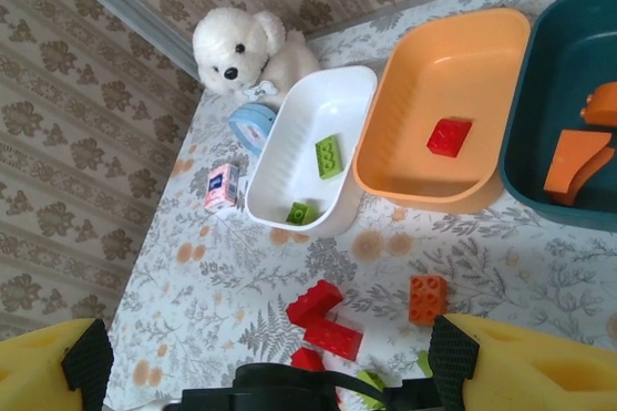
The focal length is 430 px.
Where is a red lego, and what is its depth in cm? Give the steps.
Location: (448, 136)
Endpoints: (439, 155), (456, 119)
Size in the image = √((456 - 439)² + (155 - 119)²) = 40 px
Real size ≈ 4.7 cm
Depth = focal length · real size / size in the image = 430 · 4.7 / 40 = 50.5 cm
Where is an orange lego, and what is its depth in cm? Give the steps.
Location: (600, 111)
Endpoints: (598, 88), (598, 124)
Size in the image = 124 - 88 = 36 px
Real size ≈ 3.5 cm
Depth = focal length · real size / size in the image = 430 · 3.5 / 36 = 41.8 cm
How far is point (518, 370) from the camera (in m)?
0.065
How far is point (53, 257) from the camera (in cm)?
80.5
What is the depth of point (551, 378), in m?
0.069
